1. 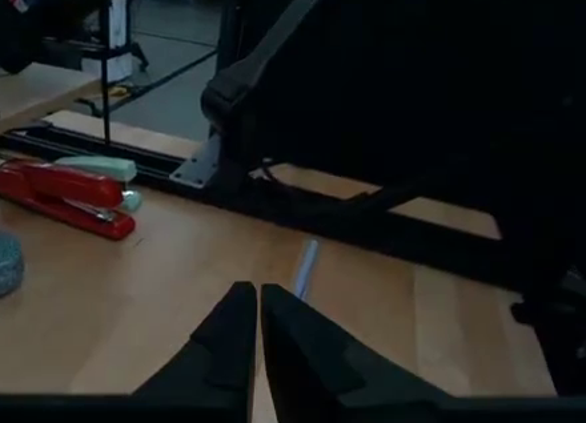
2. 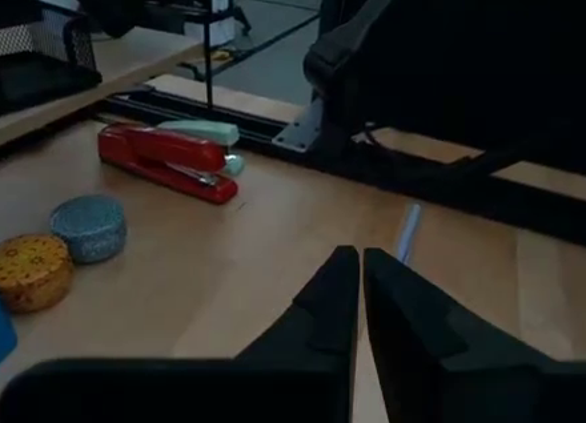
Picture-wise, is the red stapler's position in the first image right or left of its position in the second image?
Left
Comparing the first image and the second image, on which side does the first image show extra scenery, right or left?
Right
